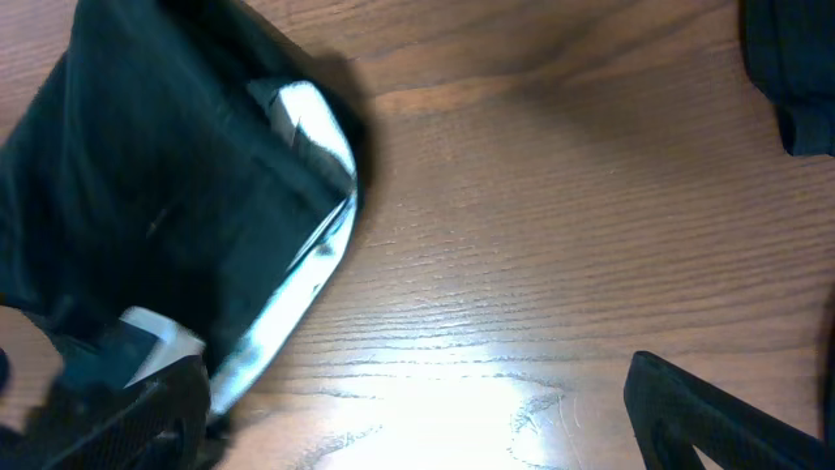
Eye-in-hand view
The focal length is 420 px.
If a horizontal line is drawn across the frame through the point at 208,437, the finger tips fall above it.
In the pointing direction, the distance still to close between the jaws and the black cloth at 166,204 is 19.6 cm.
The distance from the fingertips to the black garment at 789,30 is 25.9 cm.
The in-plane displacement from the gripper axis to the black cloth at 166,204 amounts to 17.0 cm left and 3.0 cm down.
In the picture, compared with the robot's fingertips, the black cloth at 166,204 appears higher.
